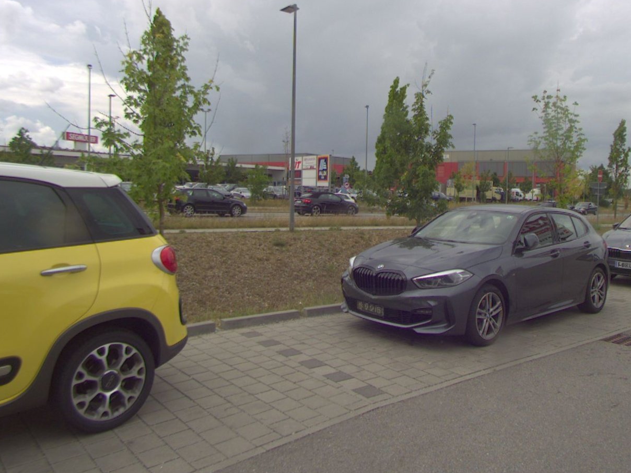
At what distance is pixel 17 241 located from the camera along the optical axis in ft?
10.1

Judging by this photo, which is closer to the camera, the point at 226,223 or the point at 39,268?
the point at 39,268

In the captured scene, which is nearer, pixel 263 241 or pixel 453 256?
pixel 453 256

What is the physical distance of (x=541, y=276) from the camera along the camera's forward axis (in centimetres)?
591

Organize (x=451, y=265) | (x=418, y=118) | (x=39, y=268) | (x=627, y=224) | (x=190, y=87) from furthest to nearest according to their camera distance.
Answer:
(x=418, y=118), (x=627, y=224), (x=190, y=87), (x=451, y=265), (x=39, y=268)

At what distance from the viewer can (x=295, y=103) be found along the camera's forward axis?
54.9 feet

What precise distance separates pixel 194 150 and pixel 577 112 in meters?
14.2

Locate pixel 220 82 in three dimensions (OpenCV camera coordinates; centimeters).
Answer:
(-180, -283, 987)

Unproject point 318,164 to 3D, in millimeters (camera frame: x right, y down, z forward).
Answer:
(345, -6505, 48038)

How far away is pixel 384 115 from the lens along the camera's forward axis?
14.1m

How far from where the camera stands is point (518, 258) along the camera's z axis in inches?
221

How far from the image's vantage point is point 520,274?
226 inches

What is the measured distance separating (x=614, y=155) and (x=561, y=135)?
2196 cm

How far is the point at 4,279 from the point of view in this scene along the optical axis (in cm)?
304

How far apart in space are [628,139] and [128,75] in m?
35.8

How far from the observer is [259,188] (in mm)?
41905

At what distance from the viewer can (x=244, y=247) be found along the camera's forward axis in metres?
14.8

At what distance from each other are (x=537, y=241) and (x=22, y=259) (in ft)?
16.5

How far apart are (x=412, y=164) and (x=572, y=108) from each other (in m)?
7.96

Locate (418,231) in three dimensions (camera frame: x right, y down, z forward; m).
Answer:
(1.37, -0.06, 6.78)

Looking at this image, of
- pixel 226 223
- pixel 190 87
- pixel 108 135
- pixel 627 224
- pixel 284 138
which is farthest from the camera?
pixel 284 138

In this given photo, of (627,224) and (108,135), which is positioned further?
(627,224)

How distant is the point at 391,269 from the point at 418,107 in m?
9.25
